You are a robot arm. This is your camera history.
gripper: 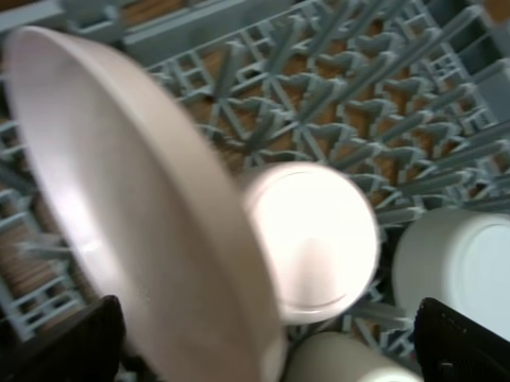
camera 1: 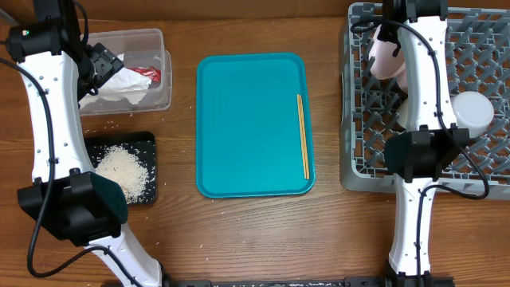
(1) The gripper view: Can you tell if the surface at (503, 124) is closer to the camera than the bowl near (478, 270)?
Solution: no
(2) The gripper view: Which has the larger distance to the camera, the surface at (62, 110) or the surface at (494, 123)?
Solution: surface at (494, 123)
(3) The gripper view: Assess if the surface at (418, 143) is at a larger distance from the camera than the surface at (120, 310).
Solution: yes
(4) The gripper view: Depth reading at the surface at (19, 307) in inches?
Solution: 9.3
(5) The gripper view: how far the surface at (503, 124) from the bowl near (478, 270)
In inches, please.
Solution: 6.5
